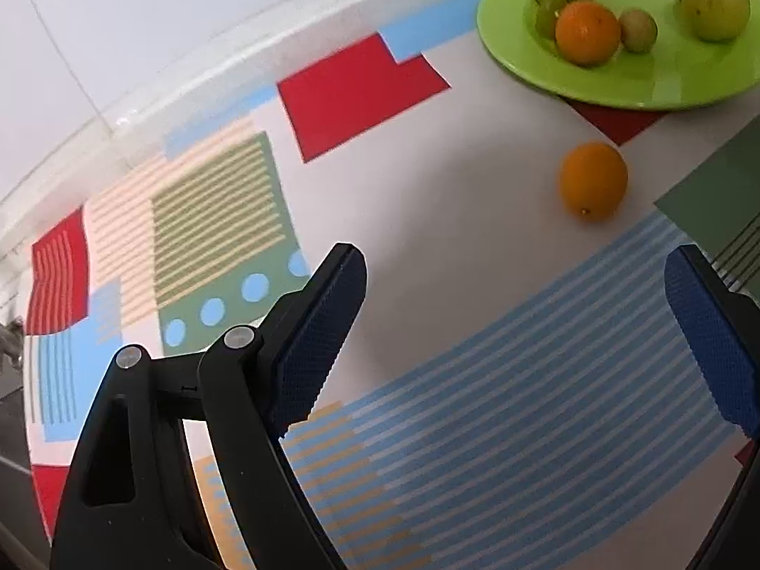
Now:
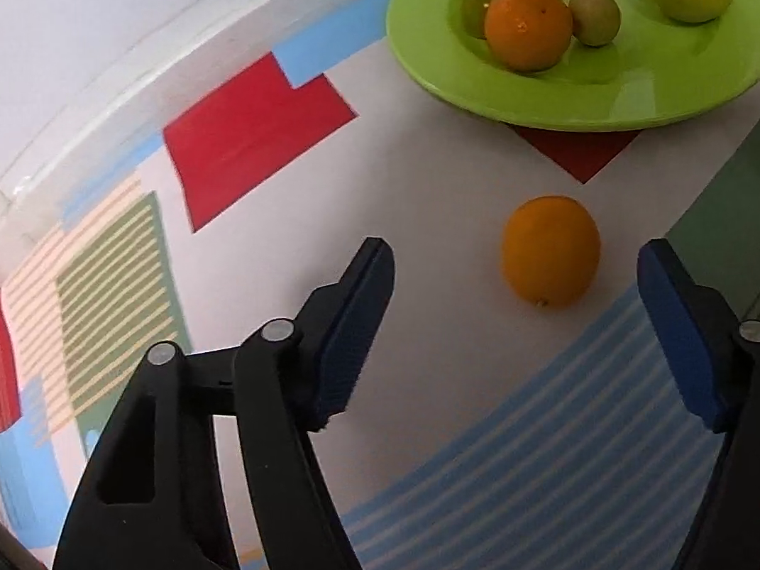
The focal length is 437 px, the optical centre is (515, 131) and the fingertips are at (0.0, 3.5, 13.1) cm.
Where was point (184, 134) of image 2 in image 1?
[297, 89]
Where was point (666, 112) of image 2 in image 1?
[688, 100]
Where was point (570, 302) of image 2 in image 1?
[604, 217]
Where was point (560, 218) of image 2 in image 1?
[603, 159]
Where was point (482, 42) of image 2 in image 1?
[552, 42]
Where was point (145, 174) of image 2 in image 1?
[257, 117]
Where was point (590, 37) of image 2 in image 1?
[633, 45]
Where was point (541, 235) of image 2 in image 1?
[589, 168]
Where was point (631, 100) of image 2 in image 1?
[662, 91]
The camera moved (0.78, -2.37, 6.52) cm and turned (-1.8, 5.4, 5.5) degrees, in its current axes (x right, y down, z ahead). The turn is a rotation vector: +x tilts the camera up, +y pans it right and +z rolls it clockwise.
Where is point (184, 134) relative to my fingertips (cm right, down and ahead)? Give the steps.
Same point in image 1: (297, 89)
Lens distortion: too large to triangulate
Depth by eye ≈ 19.8 cm
Right of the camera ≈ -19.0 cm
Down from the camera ≈ 0.2 cm
From the fingertips = (right, down, depth) - fingertips = (-19.0, 0.2, 19.8) - (0.0, 3.5, 13.1) = (-19.0, -3.3, 6.7) cm
Between the fingers? no
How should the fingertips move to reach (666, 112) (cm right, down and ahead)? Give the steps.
Same point in image 1: (688, 100)
Lens distortion: too large to triangulate
Depth by eye ≈ 16.2 cm
Right of the camera ≈ 5.9 cm
Down from the camera ≈ -0.7 cm
From the fingertips = (right, down, depth) - fingertips = (5.9, -0.7, 16.2) - (0.0, 3.5, 13.1) = (5.9, -4.2, 3.1) cm
Between the fingers? no
